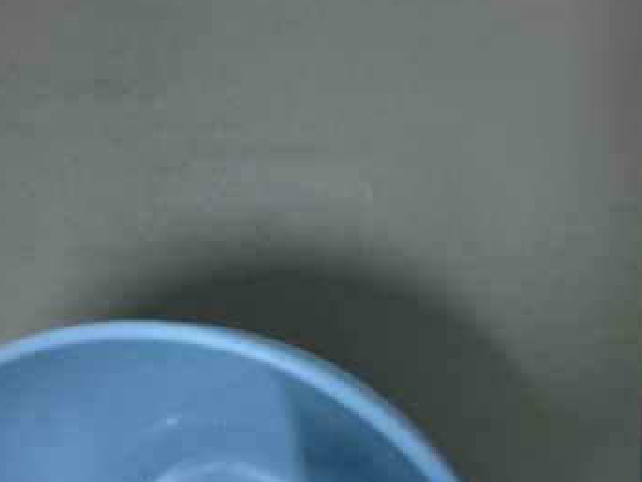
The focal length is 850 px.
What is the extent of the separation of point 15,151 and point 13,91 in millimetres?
13

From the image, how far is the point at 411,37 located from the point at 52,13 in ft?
0.26

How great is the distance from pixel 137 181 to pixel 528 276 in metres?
0.09

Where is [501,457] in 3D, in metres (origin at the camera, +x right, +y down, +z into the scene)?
(0.040, 0.048, 0.186)

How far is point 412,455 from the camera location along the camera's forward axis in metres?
0.15

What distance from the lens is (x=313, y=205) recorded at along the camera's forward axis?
0.19 metres

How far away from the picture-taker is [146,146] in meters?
0.20

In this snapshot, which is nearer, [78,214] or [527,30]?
[527,30]

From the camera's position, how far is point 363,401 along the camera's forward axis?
15.4 centimetres

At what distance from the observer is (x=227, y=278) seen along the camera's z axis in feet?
0.64

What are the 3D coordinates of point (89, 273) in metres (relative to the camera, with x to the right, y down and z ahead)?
(-0.053, 0.008, 0.202)

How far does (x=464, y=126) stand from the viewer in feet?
0.59

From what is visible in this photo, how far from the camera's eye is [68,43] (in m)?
0.20

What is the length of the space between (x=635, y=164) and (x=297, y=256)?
0.07m

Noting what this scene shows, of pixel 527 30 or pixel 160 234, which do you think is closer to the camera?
pixel 527 30

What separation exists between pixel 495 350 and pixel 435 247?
0.03 metres

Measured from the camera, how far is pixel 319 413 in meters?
0.18

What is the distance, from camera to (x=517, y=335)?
0.599ft

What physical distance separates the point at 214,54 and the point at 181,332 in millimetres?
71

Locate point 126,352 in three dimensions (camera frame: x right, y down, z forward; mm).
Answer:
(-37, 21, 166)
